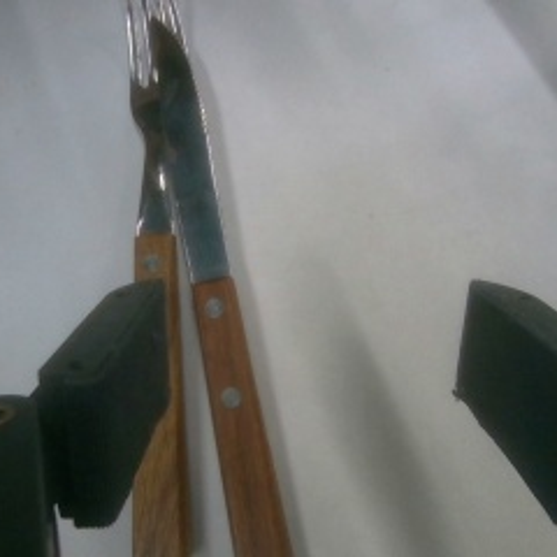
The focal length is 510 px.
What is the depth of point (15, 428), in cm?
6.3
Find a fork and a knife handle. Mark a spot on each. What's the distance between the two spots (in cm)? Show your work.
Fork: pixel (161, 493), depth: about 14.2 cm
Knife handle: pixel (256, 518), depth: about 13.8 cm
Offset in the image plane: about 2.7 cm
Depth offset = 14.2 - 13.8 = 0.4 cm
Total distance = sqrt(offset in the image plane^2 + depth offset^2) = sqrt(2.7^2 + 0.4^2) = 2.7 cm
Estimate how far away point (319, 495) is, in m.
0.15
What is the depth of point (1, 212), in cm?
18.5
